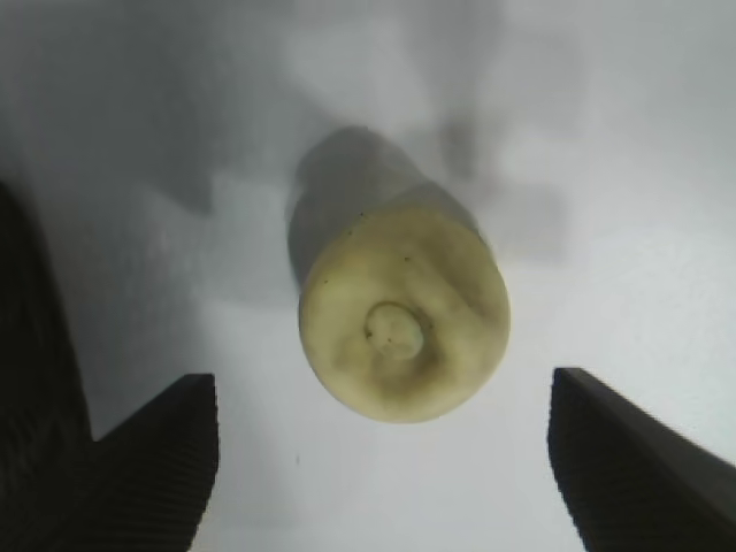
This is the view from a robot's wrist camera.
At what distance from the camera does the spot near 405,319 appear in cm? No need to be exact.
Answer:
about 16 centimeters
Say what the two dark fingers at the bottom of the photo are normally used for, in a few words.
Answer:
Gripping and picking up objects
How much greater is the camera distance to the spot at pixel 696,280 than to the spot at pixel 587,386 in cm? No need to be exact.
Answer:
about 6 centimeters
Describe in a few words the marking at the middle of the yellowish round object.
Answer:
A small, pale round spot
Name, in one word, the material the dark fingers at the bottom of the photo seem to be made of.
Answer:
Plastic
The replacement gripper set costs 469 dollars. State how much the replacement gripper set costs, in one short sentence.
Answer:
The replacement gripper set costs 469 dollars.
